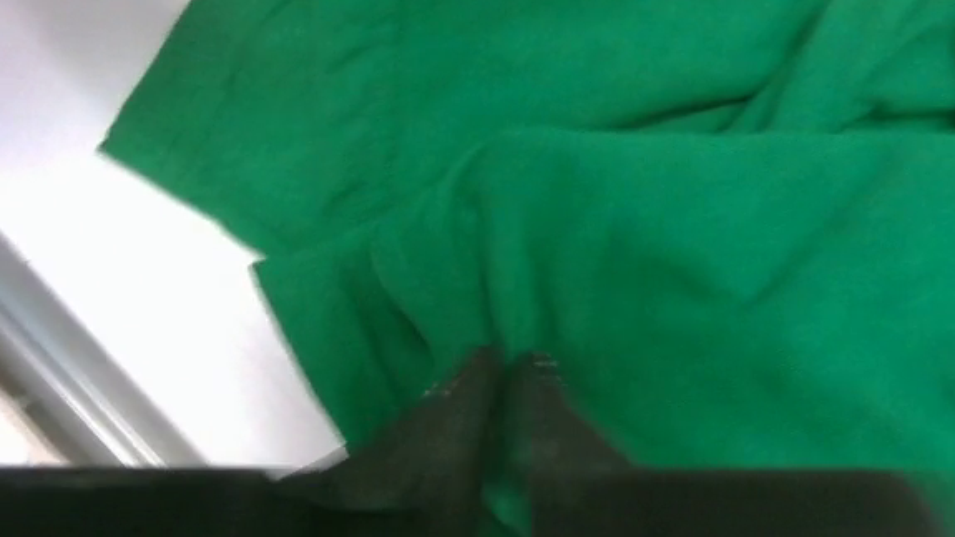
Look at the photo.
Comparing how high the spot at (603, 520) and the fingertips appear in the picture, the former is lower.
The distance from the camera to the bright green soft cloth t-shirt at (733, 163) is 137mm.
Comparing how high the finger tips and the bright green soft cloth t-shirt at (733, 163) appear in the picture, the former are lower.
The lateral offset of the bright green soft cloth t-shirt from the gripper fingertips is 49mm to the right.
